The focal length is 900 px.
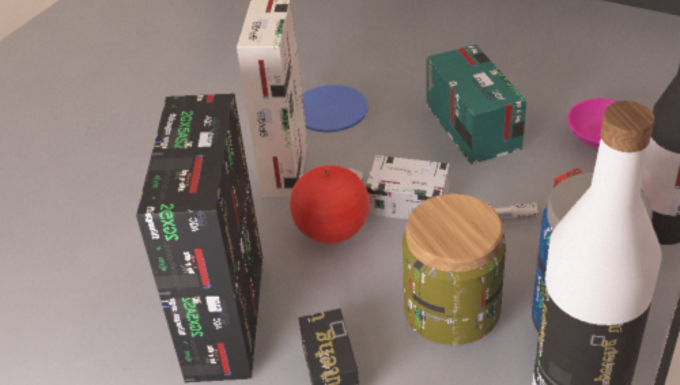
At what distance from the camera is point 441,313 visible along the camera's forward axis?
75.7 cm

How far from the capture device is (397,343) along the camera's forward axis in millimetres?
796

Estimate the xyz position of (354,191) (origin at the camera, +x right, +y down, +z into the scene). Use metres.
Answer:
(0.014, -0.001, 0.855)

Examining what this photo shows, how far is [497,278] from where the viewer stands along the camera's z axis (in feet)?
2.454

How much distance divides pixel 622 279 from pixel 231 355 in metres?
0.335

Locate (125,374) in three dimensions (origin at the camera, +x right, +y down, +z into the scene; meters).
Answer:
(-0.182, 0.155, 0.794)

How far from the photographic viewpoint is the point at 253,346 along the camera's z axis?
0.798m

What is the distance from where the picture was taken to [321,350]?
0.748 metres

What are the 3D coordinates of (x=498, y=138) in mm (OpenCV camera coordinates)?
(170, -58, 953)

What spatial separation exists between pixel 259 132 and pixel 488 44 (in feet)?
1.276

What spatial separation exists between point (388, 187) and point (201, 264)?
26.4 centimetres

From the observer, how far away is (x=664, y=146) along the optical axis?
2.585 ft

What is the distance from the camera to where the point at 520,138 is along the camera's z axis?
965 millimetres

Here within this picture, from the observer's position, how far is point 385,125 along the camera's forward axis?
3.363 ft

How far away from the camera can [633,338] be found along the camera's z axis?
62.4cm
